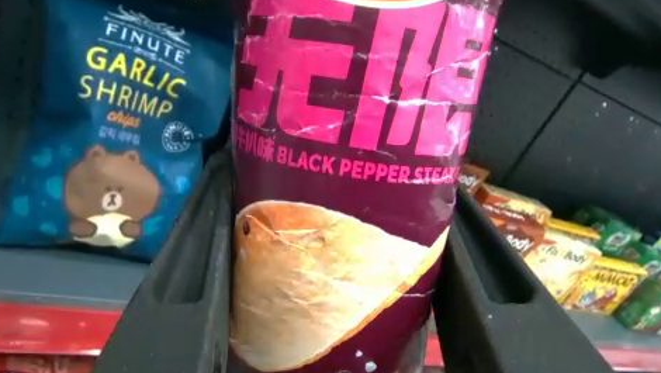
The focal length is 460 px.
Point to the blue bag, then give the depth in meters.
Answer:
[107, 123], 0.363 meters

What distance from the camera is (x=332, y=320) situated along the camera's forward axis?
3.59 inches

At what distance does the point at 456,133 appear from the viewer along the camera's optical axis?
0.088 metres

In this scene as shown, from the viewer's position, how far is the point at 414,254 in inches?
3.61

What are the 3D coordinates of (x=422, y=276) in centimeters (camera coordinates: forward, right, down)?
(9.5, 1.8, 1.8)

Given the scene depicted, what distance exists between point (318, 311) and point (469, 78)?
52 mm

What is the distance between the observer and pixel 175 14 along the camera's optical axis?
1.327 feet

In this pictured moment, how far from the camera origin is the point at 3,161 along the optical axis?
1.473 feet

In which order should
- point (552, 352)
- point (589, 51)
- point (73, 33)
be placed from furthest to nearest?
point (589, 51)
point (73, 33)
point (552, 352)

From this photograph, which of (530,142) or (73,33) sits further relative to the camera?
(530,142)

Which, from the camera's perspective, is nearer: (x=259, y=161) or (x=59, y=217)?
(x=259, y=161)

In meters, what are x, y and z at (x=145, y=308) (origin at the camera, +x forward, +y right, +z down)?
(0.077, -0.032, 0.021)

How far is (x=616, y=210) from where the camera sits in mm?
1007

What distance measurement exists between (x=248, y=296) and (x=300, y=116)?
40mm

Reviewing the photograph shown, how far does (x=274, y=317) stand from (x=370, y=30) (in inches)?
2.27

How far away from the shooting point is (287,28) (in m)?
0.078

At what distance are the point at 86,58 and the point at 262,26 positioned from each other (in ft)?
1.089

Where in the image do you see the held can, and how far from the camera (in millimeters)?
(360,80), 78 millimeters

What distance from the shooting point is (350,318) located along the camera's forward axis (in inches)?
3.60
